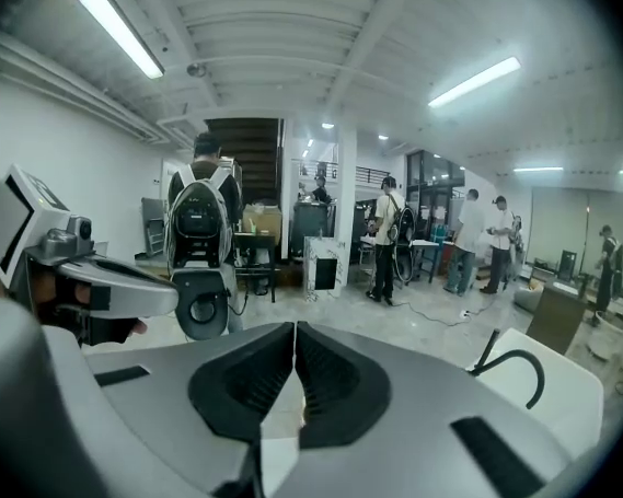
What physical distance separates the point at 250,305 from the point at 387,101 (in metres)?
3.396

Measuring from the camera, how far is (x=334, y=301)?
7.016 ft

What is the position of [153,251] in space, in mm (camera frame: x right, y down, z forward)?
(-3008, 73, 2391)

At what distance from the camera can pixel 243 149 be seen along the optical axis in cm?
272.4

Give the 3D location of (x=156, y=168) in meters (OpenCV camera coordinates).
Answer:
(-3.299, -1.719, 2.435)

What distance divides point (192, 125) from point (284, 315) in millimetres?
3638

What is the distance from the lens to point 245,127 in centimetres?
237.4

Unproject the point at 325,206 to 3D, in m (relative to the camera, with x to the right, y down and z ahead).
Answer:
(0.241, -0.708, 2.687)

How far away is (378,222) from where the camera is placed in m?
2.024

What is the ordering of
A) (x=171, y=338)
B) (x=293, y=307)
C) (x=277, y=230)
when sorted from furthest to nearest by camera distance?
(x=277, y=230)
(x=293, y=307)
(x=171, y=338)

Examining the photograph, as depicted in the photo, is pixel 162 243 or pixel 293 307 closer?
pixel 293 307

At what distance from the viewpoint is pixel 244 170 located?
10.205ft

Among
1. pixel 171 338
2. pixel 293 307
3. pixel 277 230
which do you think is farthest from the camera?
pixel 277 230

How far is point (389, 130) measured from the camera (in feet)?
7.602

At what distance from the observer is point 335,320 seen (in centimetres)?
173.4

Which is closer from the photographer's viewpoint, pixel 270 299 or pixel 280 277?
pixel 270 299

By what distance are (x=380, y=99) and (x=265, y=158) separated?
2.314 meters

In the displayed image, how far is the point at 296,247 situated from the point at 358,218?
1.199 metres

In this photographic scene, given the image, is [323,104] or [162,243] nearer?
[323,104]

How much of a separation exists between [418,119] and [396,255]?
233.5cm

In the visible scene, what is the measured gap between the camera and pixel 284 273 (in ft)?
8.013

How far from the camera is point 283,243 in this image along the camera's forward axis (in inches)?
100.85

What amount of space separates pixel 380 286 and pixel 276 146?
302.5cm
